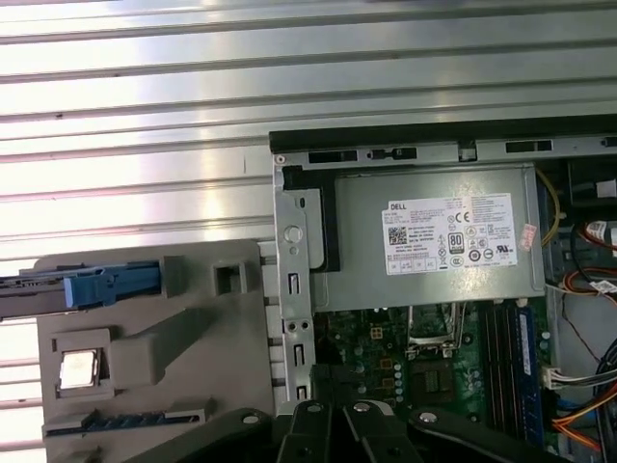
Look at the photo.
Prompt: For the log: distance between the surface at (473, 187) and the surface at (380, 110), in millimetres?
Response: 193 mm or so.

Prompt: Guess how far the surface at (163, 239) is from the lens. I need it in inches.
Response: That's 14.8 in.

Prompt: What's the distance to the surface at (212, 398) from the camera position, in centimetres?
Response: About 36.5 cm.

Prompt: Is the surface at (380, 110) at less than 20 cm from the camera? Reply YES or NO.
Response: NO

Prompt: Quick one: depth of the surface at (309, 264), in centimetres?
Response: 20.8 cm.

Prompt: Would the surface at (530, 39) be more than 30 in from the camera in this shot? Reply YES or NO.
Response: NO

